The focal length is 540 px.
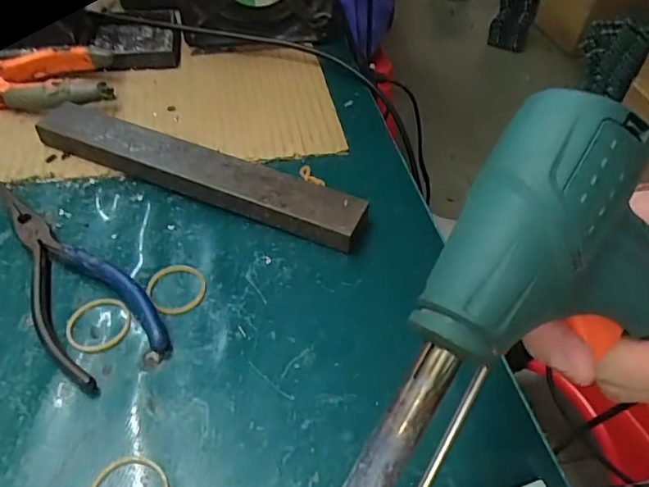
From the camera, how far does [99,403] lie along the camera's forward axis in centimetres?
23.4

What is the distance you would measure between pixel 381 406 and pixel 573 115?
14.1cm

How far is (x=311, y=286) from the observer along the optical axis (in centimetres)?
28.2

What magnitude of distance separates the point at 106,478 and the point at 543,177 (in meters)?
0.192

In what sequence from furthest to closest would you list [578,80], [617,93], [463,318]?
1. [578,80]
2. [617,93]
3. [463,318]

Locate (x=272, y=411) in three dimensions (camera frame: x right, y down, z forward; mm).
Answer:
(-22, 72, 233)

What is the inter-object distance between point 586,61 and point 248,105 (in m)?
1.912

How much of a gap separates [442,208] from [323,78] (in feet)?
3.581

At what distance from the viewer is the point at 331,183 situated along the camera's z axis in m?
0.334

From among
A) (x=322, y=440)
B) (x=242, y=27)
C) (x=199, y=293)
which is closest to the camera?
(x=322, y=440)

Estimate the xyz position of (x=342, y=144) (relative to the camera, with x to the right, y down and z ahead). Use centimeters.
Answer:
(1.2, -6.5, 35.7)

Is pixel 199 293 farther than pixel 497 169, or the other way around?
pixel 199 293

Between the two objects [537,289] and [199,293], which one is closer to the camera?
[537,289]

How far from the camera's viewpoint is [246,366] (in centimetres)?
24.7

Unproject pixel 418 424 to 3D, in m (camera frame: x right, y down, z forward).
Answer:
(0.027, 0.052, 0.155)

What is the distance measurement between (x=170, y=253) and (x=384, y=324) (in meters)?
0.121

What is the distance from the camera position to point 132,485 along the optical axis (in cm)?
20.9

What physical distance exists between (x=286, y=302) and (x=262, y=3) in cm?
26.9

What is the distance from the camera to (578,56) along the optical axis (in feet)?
6.319

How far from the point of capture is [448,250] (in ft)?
0.551

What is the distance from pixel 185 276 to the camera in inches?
11.10

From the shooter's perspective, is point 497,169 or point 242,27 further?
point 242,27

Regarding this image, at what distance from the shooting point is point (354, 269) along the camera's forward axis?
29.1 cm
